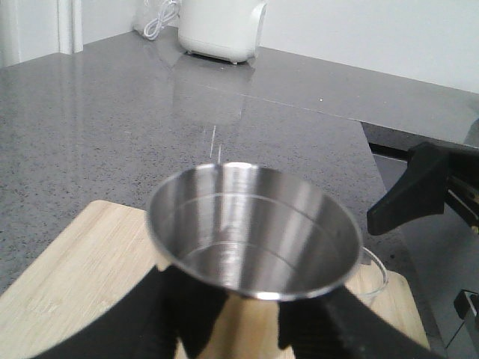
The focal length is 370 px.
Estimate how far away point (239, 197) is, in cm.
13.0
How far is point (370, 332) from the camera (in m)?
0.073
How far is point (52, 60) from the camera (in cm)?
69.6
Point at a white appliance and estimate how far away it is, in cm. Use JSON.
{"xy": [220, 29], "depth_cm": 87.5}
